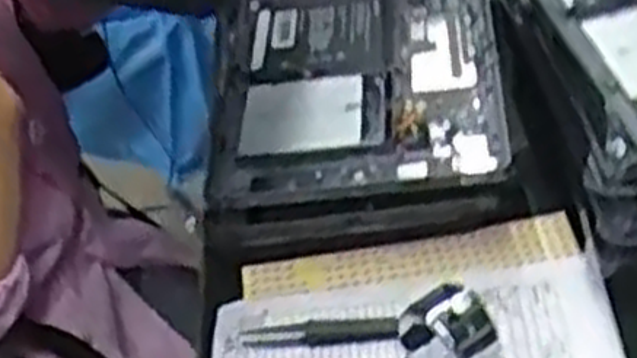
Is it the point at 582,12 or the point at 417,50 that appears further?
the point at 417,50

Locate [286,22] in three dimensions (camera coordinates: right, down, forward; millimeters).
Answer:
(-20, -102, 757)

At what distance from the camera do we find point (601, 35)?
0.606 m

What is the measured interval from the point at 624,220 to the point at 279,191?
186 mm

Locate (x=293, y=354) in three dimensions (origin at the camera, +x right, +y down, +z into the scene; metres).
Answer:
(-0.013, 0.092, 0.599)

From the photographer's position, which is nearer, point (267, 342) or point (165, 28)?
point (267, 342)

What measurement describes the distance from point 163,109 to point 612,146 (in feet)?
2.675

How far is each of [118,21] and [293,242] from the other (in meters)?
0.539

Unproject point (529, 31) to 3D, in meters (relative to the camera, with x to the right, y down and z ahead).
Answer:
(0.134, -0.093, 0.723)

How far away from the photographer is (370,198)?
631mm

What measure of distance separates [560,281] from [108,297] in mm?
346

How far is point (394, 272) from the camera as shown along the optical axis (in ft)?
2.107

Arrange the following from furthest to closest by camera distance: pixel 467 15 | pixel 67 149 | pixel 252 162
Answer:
pixel 67 149 → pixel 467 15 → pixel 252 162

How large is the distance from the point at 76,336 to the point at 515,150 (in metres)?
0.331

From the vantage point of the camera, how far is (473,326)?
54.5 cm

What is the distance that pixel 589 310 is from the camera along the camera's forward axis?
1.927 feet

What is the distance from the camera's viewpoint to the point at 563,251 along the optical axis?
640mm

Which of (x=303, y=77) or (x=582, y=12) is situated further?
(x=303, y=77)

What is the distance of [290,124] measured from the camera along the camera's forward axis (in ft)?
2.213

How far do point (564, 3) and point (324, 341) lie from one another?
22.7 centimetres

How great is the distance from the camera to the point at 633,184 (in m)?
0.553

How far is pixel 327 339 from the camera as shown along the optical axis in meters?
0.603

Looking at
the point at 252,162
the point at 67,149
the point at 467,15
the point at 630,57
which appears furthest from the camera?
the point at 67,149
